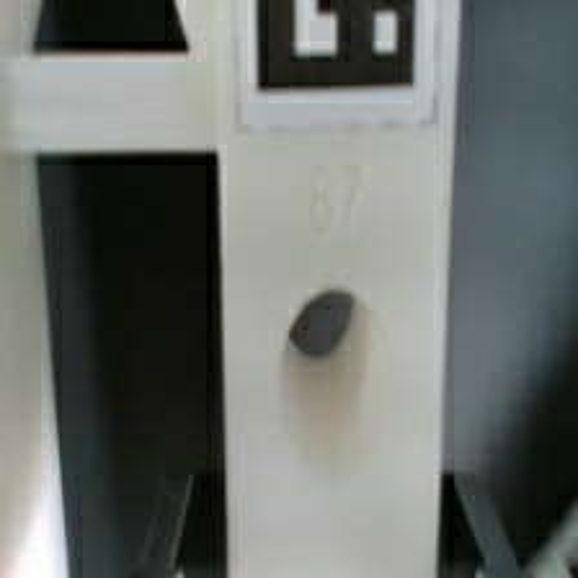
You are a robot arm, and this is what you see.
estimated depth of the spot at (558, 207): 12.1 centimetres
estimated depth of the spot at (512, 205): 12.0 centimetres
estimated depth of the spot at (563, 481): 13.2 centimetres
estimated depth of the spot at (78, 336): 11.7 centimetres
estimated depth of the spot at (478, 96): 11.6 centimetres
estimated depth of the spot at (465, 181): 11.9 centimetres
